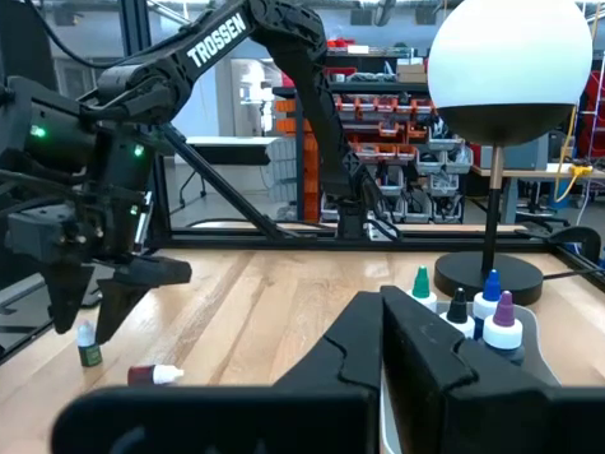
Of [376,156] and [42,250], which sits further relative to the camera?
[376,156]

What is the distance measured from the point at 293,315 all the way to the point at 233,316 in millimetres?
75

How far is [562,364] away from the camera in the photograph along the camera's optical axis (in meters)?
0.397

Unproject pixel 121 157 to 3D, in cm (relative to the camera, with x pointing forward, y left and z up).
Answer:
(40.9, 17.2, 6.6)

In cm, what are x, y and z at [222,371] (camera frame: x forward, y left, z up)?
(41.7, 7.9, -14.4)

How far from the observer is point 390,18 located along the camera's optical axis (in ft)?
14.245

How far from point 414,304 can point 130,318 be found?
50.9 centimetres

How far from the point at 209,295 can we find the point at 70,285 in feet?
0.630

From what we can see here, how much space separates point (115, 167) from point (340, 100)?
185.3 cm

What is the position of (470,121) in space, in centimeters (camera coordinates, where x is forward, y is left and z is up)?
(50.3, -21.3, 13.3)

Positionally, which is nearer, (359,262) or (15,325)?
(359,262)

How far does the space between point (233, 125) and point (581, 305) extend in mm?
4610

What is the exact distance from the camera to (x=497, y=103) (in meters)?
0.462

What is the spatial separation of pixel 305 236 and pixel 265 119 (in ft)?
13.681

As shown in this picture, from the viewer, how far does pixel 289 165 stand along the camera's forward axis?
2.608 meters

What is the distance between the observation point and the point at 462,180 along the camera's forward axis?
2106mm

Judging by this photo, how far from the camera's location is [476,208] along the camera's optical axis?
10.110 ft

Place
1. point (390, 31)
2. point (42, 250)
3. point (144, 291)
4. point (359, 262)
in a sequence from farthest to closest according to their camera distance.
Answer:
1. point (390, 31)
2. point (359, 262)
3. point (144, 291)
4. point (42, 250)

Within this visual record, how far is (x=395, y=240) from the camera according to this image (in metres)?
0.731

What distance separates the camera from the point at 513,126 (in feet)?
1.572

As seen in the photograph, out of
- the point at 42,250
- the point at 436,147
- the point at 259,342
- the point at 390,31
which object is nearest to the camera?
the point at 42,250

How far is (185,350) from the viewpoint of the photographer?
45.7cm
